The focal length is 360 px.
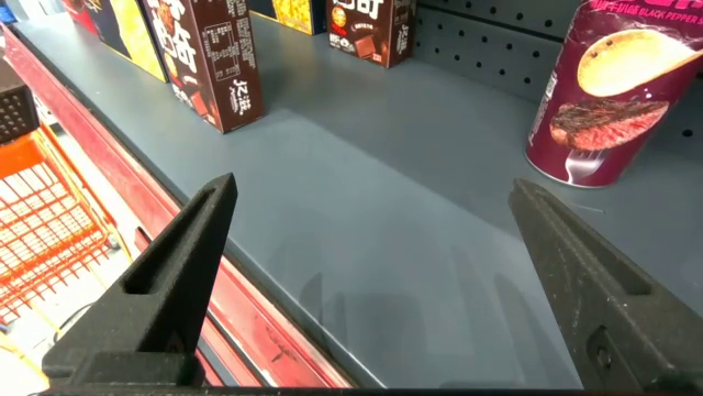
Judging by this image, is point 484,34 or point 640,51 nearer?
point 640,51

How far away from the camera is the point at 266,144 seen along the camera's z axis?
0.314 metres

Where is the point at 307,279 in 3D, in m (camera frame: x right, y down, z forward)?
(-0.025, 0.050, 0.212)

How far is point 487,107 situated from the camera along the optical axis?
1.194 ft

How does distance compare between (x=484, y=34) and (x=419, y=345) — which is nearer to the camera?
(x=419, y=345)

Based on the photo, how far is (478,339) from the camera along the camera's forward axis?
18.7 cm

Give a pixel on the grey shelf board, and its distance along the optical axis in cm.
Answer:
(383, 209), 25.4 cm

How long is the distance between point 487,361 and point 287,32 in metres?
0.483

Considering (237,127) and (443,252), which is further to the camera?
(237,127)

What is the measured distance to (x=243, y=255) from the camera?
8.84 inches

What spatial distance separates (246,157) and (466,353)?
217 mm

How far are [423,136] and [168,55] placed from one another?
0.252m

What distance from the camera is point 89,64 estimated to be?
0.439m

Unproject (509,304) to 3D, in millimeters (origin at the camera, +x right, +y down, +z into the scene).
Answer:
(90, 61, 202)

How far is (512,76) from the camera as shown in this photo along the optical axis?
1.315 feet

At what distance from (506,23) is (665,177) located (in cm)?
21.1

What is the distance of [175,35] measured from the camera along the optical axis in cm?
31.2

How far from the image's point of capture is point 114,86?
0.396 m
